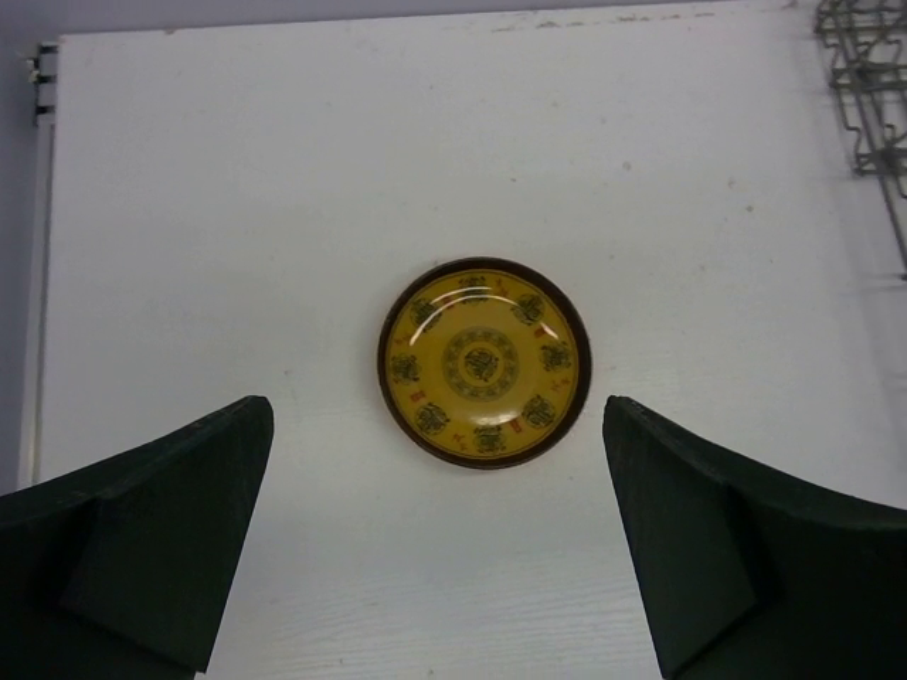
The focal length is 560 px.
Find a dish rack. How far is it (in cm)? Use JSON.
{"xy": [860, 31], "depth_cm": 49.4}
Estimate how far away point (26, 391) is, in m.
0.402
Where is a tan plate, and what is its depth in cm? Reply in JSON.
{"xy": [483, 347], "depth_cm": 39.9}
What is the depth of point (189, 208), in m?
0.434
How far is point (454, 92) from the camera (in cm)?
46.6
